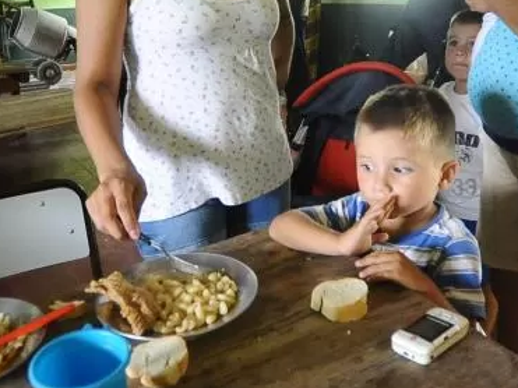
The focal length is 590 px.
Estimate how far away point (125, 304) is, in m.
1.062
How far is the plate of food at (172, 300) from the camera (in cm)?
110.1
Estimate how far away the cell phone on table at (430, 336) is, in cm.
97.1
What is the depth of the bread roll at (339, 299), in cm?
108.6
